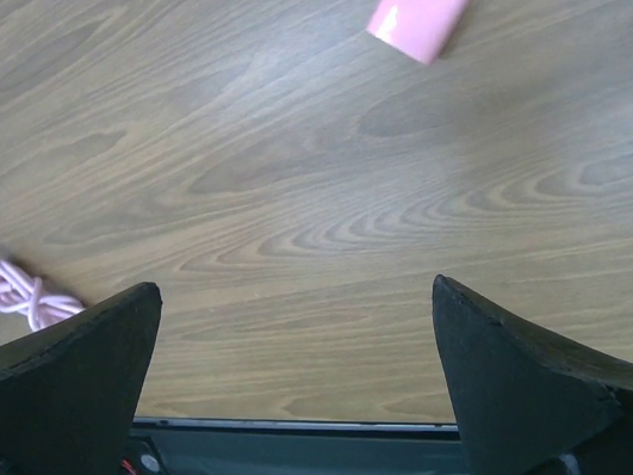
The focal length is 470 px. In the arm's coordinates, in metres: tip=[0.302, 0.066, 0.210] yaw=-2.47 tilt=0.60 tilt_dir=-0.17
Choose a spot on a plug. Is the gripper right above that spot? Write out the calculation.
Plug: pixel (423, 2)
Going straight down, the gripper lands at: (422, 145)
Gap right in the image ≈ 0.001 m
Gap up in the image ≈ 0.082 m
Image right, in the arm's axes = (cos(yaw), sin(yaw)) = (cos(-2.47), sin(-2.47)) = (-0.783, -0.622)
Image up, in the arm's axes = (-sin(yaw), cos(yaw)) = (0.622, -0.783)
Move = gap right × image right + gap up × image up = 0.001 × (-0.783, -0.622) + 0.082 × (0.622, -0.783) = (0.050, -0.065) m
New position = tip + move = (0.302, 0.066) + (0.050, -0.065) = (0.352, 0.001) m
Distance to move = √(0.050² + (-0.065)²) = 0.082 m
Lined up (within 0.02 m)? 0.082 ≥ 0.02, so no
